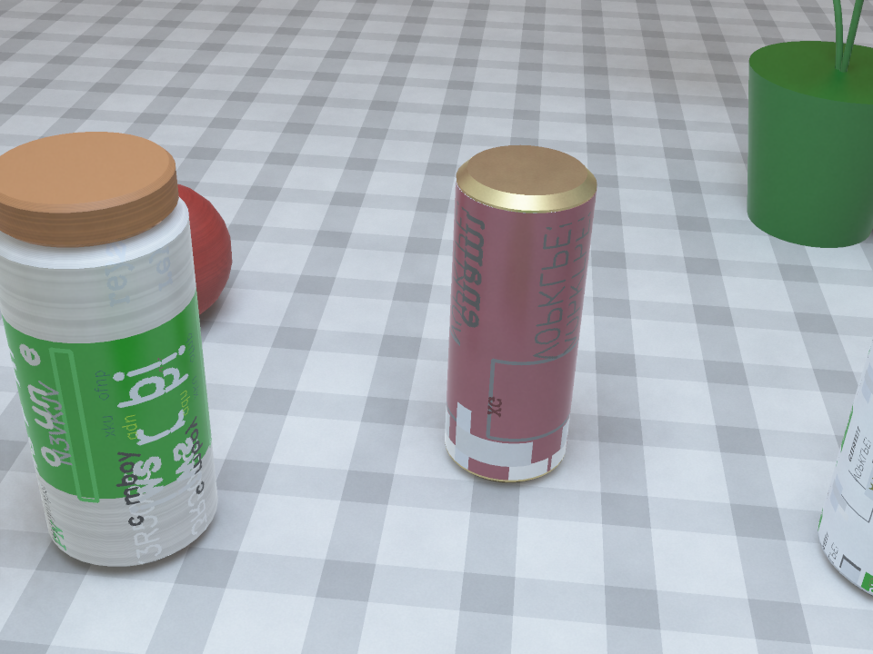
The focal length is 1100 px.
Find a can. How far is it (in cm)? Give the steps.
Location: (516, 309)
Edge pixels: (510, 482), (528, 145)
Span in the image = sqrt((528 - 510)^2 + (482 - 145)^2) = 337 px
Actual span: about 13.9 cm
Depth = focal length * actual span / span in the image = 1100 * 13.9 / 337 = 45.4 cm
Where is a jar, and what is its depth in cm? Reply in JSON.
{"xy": [106, 344], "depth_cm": 35.7}
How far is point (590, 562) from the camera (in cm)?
42.6
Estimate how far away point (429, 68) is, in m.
0.894
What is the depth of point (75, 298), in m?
0.346
